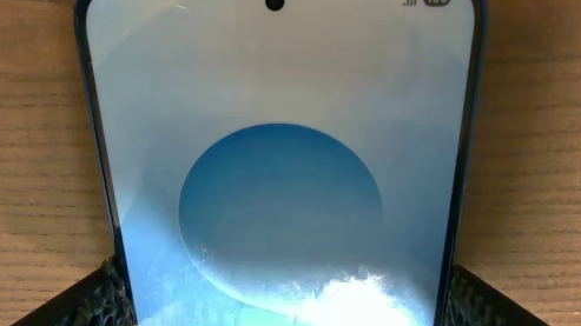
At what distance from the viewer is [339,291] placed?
3.52 inches

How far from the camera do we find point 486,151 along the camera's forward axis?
0.09 m

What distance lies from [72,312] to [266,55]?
63 mm

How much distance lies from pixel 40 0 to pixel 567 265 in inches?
5.22

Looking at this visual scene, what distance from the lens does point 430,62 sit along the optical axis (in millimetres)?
71

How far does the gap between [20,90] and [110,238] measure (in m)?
0.04

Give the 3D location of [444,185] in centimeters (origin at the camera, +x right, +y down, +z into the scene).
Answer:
(3.2, 0.5, 8.0)

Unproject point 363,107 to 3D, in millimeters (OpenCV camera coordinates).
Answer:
(14, -11, 75)

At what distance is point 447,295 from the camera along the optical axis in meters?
0.09

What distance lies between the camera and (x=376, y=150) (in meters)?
0.08

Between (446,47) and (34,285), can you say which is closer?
(446,47)

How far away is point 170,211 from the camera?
3.28 inches

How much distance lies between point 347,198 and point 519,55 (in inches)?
1.79

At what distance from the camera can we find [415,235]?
0.08m

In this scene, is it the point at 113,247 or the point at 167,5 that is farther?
the point at 113,247

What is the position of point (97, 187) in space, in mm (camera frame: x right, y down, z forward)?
(-45, 6, 88)

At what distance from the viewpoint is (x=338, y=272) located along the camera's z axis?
8.8 cm

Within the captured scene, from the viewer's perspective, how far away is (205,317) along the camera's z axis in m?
0.09

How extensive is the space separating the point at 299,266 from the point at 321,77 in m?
0.04

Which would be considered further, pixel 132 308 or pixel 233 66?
pixel 132 308
